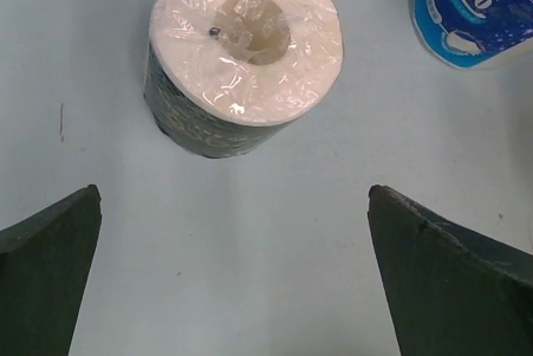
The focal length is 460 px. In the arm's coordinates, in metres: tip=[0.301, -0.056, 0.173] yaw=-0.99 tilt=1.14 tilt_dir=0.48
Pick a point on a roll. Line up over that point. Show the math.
Roll: pixel (246, 34)
Spot straight below the gripper: (179, 226)
Offset right in the picture ≈ 0.020 m
Offset up in the picture ≈ 0.087 m
Picture right, in the arm's axes = (cos(yaw), sin(yaw)) = (cos(-0.99), sin(-0.99)) = (0.549, -0.836)
Picture up, in the arm's axes = (-sin(yaw), cos(yaw)) = (0.836, 0.549)
Move = offset right × picture right + offset up × picture up = 0.020 × (0.549, -0.836) + 0.087 × (0.836, 0.549) = (0.084, 0.031) m
New position = tip + move = (0.301, -0.056) + (0.084, 0.031) = (0.385, -0.025) m
Length of the move = √(0.084² + 0.031²) = 0.090 m
Lined up before the move (within 0.02 m)? 0.090 ≥ 0.02, so no
